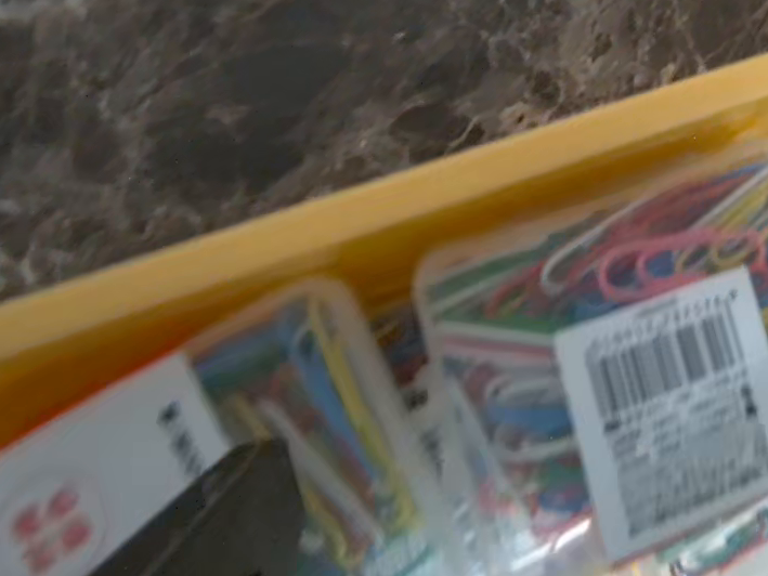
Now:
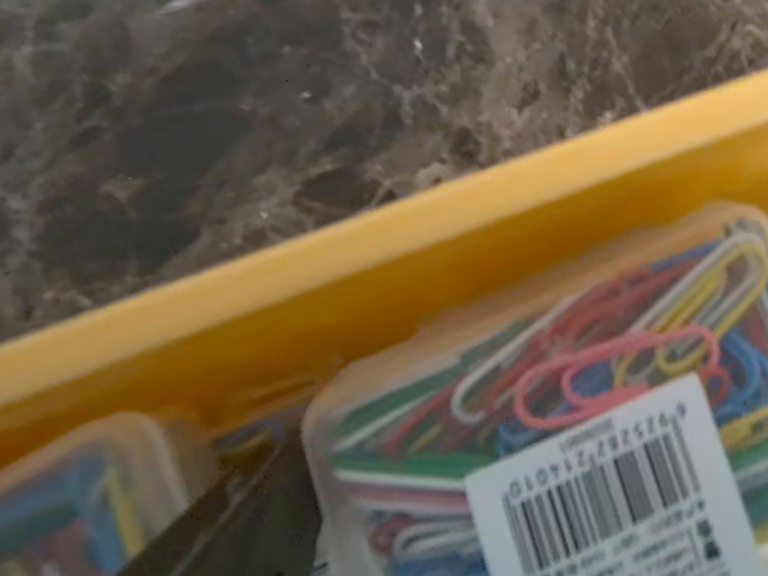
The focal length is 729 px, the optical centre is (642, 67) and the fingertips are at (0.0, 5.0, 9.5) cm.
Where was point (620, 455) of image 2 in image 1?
[681, 327]
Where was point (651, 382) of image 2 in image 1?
[708, 271]
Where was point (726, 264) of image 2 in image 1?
out of view
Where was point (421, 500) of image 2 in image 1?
[510, 353]
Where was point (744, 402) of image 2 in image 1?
out of view
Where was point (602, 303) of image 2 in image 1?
[669, 204]
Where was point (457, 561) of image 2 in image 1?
[538, 405]
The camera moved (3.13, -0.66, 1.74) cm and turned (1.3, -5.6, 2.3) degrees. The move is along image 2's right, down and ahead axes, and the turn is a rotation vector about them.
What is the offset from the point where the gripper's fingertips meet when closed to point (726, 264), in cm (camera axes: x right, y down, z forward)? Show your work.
Same point in image 1: out of view, so can't triangulate
Depth ≈ 10.5 cm
Right of the camera = (x - centre x) * depth / focal length = (726 - 642) * 10.5 / 729 = 1.2 cm
Down from the camera = (y - centre y) * depth / focal length = (264 - 67) * 10.5 / 729 = 2.8 cm
From the fingertips = (right, down, depth) - fingertips = (1.2, 2.8, 10.5) - (0.0, 5.0, 9.5) = (1.2, -2.2, 1.0) cm
If I closed now, would that point be between the fingertips? no
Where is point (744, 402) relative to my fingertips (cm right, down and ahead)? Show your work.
Same point in image 1: out of view, so can't triangulate
Depth ≈ 10.1 cm
Right of the camera ≈ 1.4 cm
Down from the camera ≈ 4.3 cm
From the fingertips = (right, down, depth) - fingertips = (1.4, 4.3, 10.1) - (0.0, 5.0, 9.5) = (1.4, -0.7, 0.6) cm
If I closed now, would that point be between the fingertips? maybe
